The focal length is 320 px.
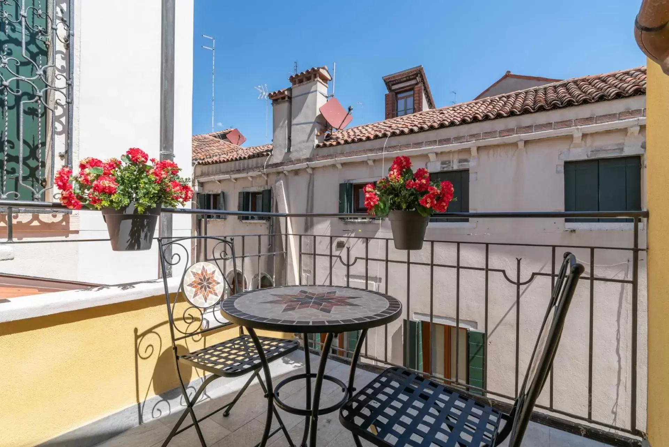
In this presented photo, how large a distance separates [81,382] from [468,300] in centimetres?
578

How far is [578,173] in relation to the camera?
5.28 meters

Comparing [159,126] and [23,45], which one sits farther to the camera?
[159,126]

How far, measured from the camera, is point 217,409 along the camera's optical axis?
170cm

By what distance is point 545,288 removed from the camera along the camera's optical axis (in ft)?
17.6

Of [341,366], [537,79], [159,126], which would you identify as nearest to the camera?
[341,366]

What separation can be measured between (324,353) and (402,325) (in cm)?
563

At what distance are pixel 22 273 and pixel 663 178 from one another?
3.81 m

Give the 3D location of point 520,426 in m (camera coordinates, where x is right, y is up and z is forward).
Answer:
(0.38, -0.41, 0.64)

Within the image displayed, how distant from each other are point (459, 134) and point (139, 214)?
19.6 ft

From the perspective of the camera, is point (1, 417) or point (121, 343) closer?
point (1, 417)

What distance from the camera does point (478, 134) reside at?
5969 millimetres

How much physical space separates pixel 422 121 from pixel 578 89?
288 cm

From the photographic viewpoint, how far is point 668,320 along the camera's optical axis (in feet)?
3.73

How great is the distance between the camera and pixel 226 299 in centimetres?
145

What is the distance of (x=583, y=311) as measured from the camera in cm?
520

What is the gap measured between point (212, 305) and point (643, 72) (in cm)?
792

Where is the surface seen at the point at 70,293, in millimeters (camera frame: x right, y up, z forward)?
(-1269, -336, 1525)

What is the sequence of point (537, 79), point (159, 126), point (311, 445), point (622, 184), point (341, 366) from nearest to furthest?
point (311, 445) < point (341, 366) < point (159, 126) < point (622, 184) < point (537, 79)

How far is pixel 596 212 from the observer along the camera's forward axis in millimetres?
1538

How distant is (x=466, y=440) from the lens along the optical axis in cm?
94

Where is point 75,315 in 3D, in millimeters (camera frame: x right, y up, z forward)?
(-1196, -426, 1463)

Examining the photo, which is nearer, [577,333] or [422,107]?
[577,333]
